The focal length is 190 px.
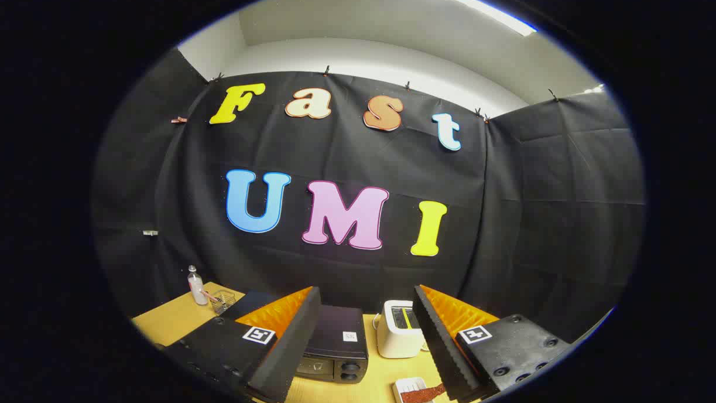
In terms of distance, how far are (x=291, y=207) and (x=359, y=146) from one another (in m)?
0.45

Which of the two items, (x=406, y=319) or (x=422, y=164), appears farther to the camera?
(x=422, y=164)

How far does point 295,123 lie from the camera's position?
835 mm

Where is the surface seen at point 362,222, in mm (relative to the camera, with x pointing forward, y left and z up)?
(850, -21, -109)

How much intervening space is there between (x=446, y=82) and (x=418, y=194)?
3.595 ft

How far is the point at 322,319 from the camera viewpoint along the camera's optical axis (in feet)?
1.22

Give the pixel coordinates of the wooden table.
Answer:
(167, 324)

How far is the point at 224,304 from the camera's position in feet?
1.72

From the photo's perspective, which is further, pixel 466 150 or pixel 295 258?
pixel 466 150

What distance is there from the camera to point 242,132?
78.3 cm

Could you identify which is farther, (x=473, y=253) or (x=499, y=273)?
(x=473, y=253)

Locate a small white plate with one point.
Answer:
[406,388]

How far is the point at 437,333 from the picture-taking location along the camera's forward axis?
2.78 inches

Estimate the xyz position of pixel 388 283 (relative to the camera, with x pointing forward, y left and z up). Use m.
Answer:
(0.840, -0.145, -0.451)

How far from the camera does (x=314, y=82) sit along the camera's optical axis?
87.0 cm

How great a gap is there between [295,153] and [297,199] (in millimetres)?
242

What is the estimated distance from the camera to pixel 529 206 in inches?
28.62

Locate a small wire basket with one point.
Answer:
[223,301]

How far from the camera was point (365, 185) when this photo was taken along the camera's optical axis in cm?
86.8

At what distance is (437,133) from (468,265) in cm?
90.1

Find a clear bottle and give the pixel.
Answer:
(195,285)
